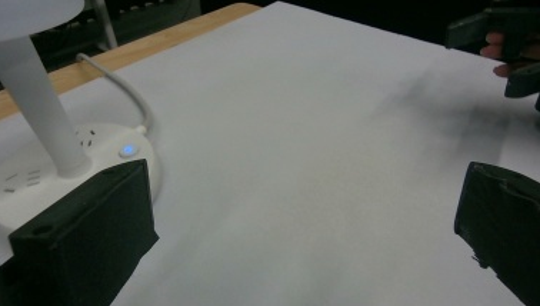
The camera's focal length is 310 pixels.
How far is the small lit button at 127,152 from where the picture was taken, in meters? 0.250
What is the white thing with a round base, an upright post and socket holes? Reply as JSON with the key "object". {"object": "desk lamp with power sockets in its base"}
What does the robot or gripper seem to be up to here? Unclear; the gripper is open and empty above a table
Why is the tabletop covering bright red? It isn't red; it's white or pale grey.
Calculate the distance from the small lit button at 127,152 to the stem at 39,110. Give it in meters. 0.070
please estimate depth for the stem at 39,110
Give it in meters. 0.192
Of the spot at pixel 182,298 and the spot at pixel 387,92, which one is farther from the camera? spot at pixel 387,92
